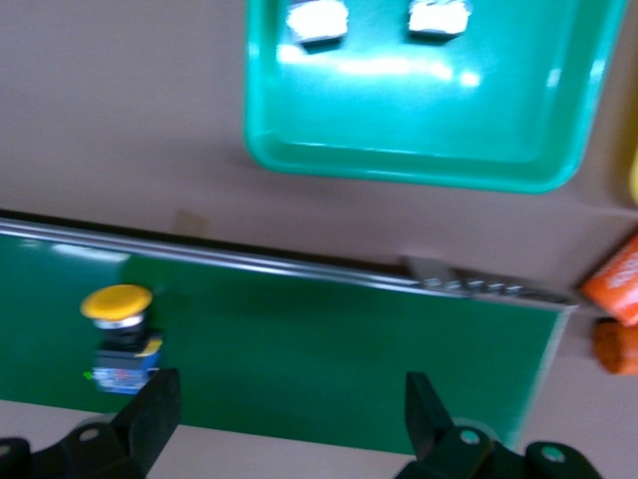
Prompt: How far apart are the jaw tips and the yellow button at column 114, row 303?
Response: 17.0 centimeters

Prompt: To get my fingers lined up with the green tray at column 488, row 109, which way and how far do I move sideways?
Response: right 14.4 centimeters

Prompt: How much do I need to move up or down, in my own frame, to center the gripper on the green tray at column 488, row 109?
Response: up 14.6 centimeters

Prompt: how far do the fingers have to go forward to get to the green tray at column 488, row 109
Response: 15.3 centimeters

